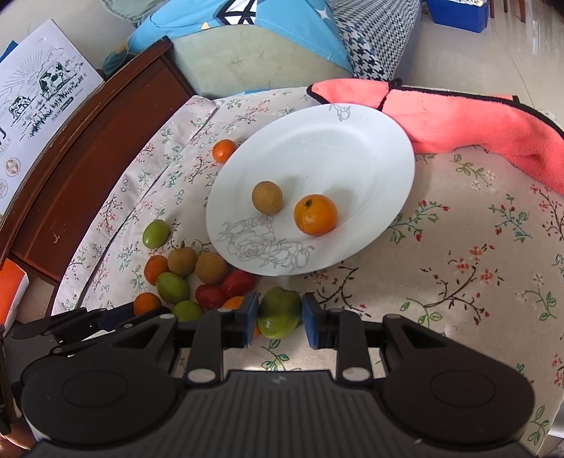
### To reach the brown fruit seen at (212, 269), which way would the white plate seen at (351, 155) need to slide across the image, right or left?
left

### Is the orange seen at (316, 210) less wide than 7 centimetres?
yes

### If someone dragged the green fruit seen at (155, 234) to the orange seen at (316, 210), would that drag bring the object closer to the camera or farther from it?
closer

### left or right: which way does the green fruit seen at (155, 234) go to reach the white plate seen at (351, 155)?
right

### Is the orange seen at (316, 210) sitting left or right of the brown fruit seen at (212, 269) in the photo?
right

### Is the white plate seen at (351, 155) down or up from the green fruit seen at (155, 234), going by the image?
up

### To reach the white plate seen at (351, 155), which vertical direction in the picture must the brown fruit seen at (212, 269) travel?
up

